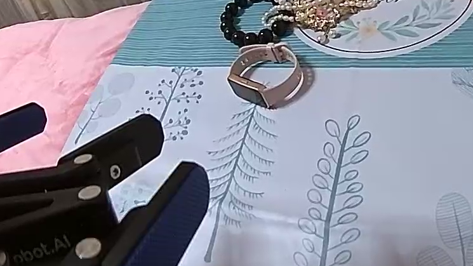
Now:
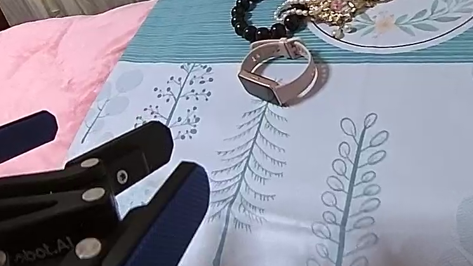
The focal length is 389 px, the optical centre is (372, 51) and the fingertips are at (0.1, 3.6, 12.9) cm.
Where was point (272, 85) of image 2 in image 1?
[260, 89]
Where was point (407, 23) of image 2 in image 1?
[390, 29]
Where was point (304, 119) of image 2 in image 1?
[290, 120]
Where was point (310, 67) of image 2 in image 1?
[296, 71]
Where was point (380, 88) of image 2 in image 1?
[363, 91]
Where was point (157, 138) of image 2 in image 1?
[148, 129]
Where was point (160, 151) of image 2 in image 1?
[152, 144]
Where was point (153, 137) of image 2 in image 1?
[145, 129]
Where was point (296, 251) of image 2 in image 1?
[284, 246]
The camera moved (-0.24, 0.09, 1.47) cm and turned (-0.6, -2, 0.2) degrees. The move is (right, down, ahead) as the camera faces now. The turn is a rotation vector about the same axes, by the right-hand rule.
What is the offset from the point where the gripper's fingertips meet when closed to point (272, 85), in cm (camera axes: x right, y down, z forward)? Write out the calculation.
In image 1: (260, 89)
Lens distortion: small
Without the rotation = (260, 89) rotated by (0.6, 2, -0.2) degrees = (275, 85)
Shift in x = 275 - 272 = 3 px, too small to triangulate
Depth by eye: about 29.0 cm
Right of the camera: about -7.6 cm
Down from the camera: about 2.6 cm
Offset = (right, down, depth) - fingertips = (-7.6, 2.6, 29.0) - (0.1, 3.6, 12.9) = (-7.7, -1.0, 16.1) cm
Would closing now pinch that exact spot? no
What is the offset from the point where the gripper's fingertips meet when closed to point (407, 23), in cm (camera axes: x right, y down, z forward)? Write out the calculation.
In image 1: (390, 29)
Lens distortion: small
Without the rotation = (390, 29) rotated by (0.6, 2, -0.2) degrees = (404, 25)
Shift in x = 404 - 407 = -3 px, too small to triangulate
Depth by eye: about 34.2 cm
Right of the camera = (x - centre x) * depth / focal length = (407 - 372) * 34.2 / 389 = 3.1 cm
Down from the camera = (y - centre y) * depth / focal length = (23 - 51) * 34.2 / 389 = -2.5 cm
Offset = (right, down, depth) - fingertips = (3.1, -2.5, 34.2) - (0.1, 3.6, 12.9) = (3.0, -6.1, 21.3) cm
Would closing now pinch that exact spot? no
